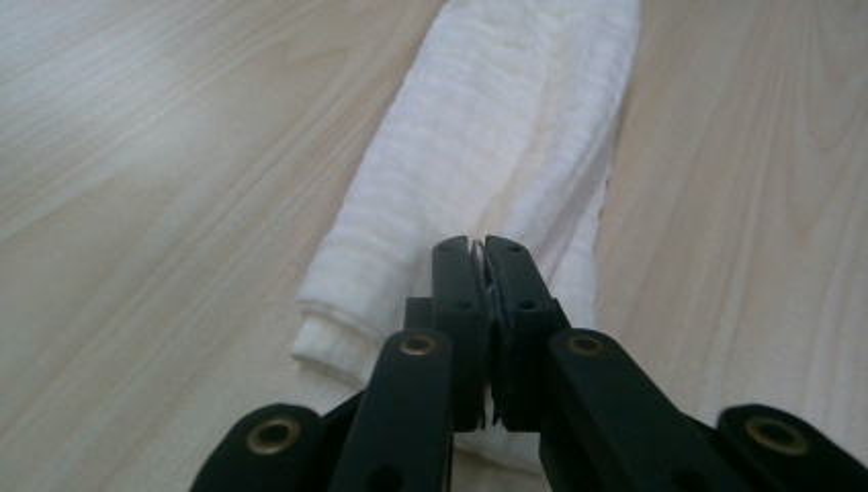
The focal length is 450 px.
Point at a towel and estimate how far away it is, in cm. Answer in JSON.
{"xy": [486, 162], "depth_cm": 12.9}
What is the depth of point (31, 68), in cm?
15.6
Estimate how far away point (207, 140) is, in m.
0.14
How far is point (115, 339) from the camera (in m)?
0.11
